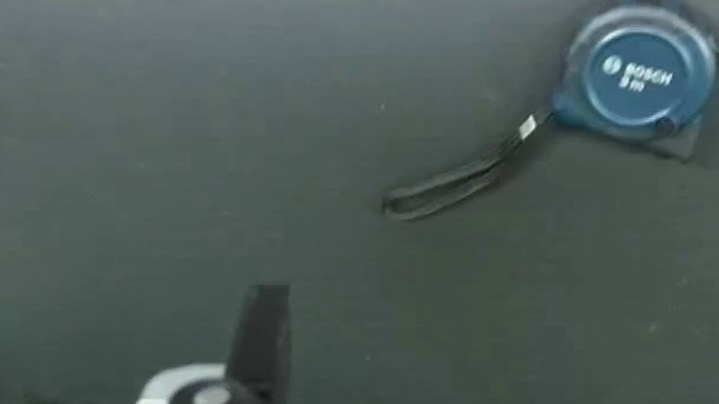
How far would I have to move to get from the spot at pixel 306,343 to the dark blue tape measure at 640,76 in a straight line? No need to be exact.
around 24 cm

How far away does the dark worktop at 77,91 sit from the point where this was shot? No need to be exact.
around 47 cm

Is it the case that the spot at pixel 629,396 is closer to the camera than the dark blue tape measure at 640,76? Answer yes or no.
no

Along the viewing direction, how far away is the black looped strap at 446,192? No need to be exact.
around 43 cm

I need to know if the spot at pixel 707,292 is closer than 30 cm to the camera. Answer yes or no.
no

What's the camera's distance to the spot at pixel 612,333? No need to be exact.
around 43 cm

Give me the direct distance from the dark worktop at 77,91 to the spot at pixel 629,396. No need to be exact.
around 34 cm

